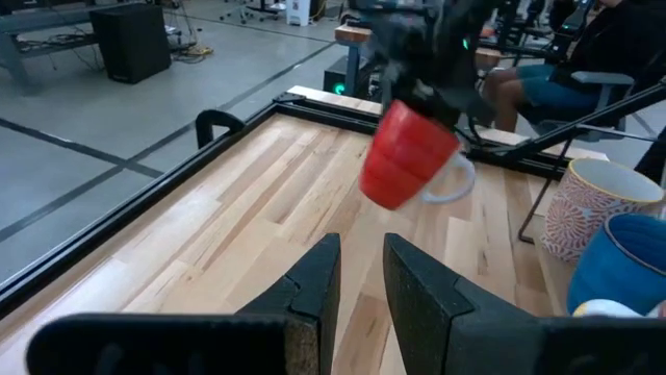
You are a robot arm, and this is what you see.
Image-frame vertical shift to point the fingers at the blue mug near (620, 270):
down
the patterned mug near (605, 189) left or right of hand:
right
TCP approach offset of the blue mug near (620, 270):
148mm
the blue mug near (620, 270) L-R distance from jaws:
232mm right
the patterned mug near (605, 189) forward separation from fingertips along the tool axis:
252mm
